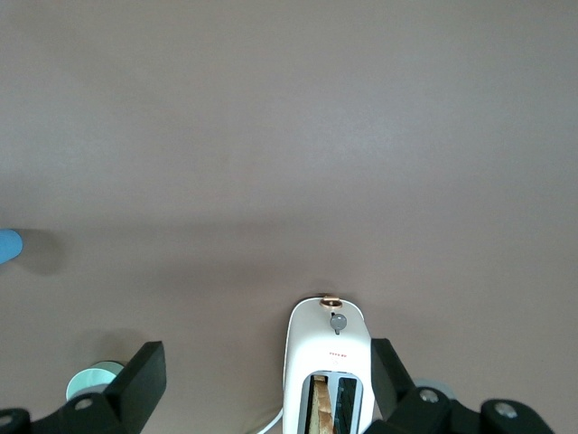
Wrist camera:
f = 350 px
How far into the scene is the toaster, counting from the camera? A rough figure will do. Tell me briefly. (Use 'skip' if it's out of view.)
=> Approximately 50cm.
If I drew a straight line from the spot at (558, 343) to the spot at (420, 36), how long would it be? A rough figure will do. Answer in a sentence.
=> It's about 62cm.
